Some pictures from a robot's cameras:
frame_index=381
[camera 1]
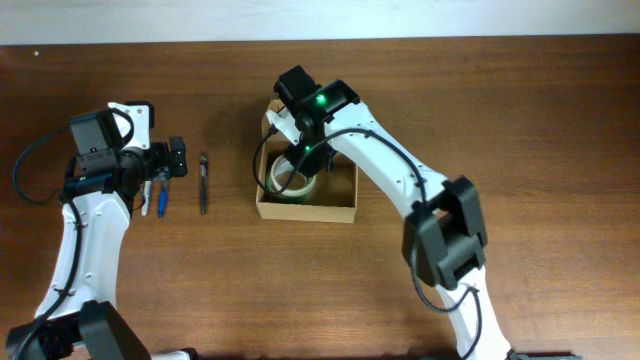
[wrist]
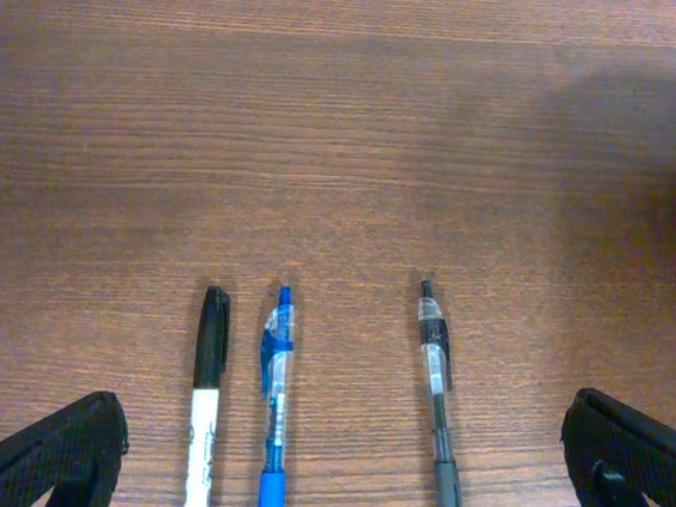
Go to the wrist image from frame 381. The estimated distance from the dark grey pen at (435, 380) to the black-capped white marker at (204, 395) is 11.2 centimetres.
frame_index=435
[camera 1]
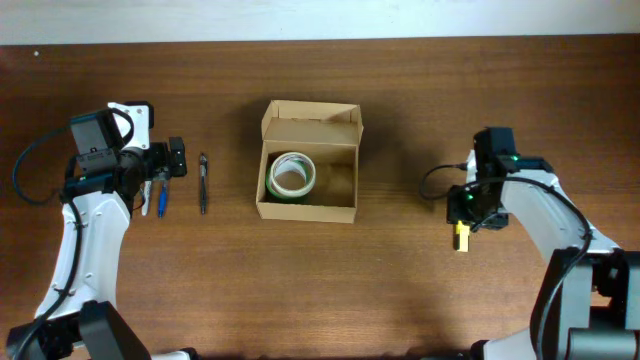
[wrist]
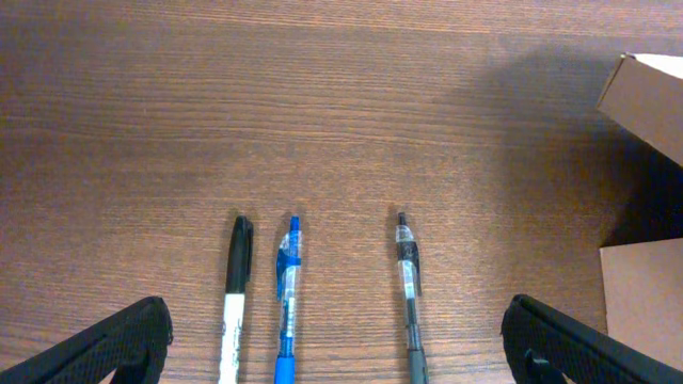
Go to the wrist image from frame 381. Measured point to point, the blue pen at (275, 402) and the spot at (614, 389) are 17.4 centimetres apart.
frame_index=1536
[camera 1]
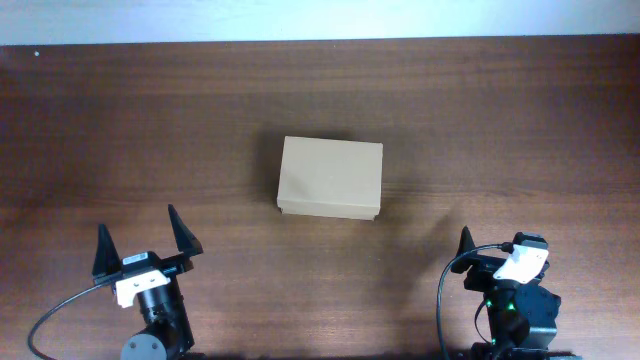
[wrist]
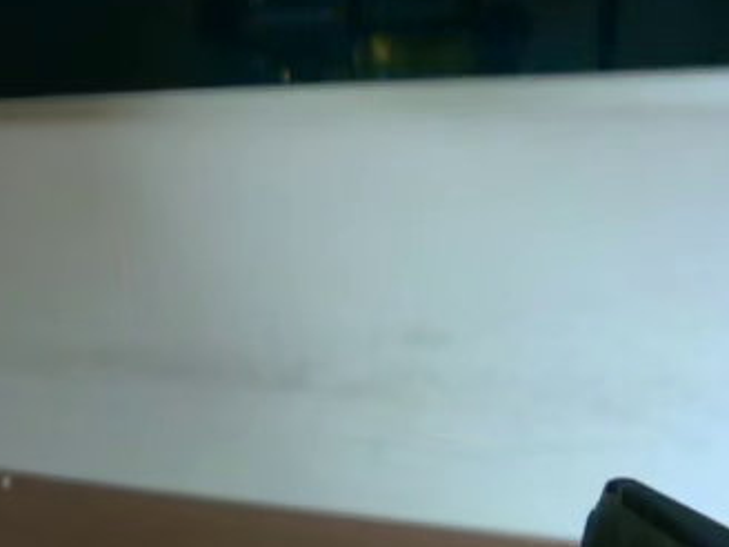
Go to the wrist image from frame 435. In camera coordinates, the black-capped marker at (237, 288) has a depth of 21.9 centimetres.
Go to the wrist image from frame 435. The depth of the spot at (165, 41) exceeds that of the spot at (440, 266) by 4.1 centimetres.
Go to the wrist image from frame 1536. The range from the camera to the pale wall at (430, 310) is 63.0 centimetres.
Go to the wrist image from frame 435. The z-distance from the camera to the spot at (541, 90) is 27.8 centimetres.
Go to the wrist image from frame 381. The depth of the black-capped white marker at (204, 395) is 21.8 centimetres.
